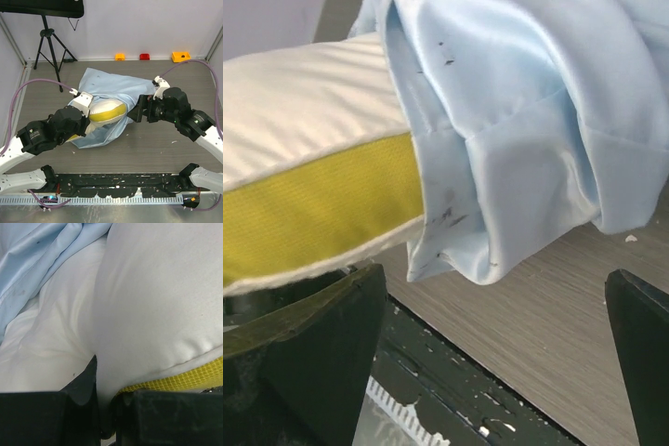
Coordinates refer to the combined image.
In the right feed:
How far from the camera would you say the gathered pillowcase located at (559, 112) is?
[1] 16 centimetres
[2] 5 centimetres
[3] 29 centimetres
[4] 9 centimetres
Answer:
1
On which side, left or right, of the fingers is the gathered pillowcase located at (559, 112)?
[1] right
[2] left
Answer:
1
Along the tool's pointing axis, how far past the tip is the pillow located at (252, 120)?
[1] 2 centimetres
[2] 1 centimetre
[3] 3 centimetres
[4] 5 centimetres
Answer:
3
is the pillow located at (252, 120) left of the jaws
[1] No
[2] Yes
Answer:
2
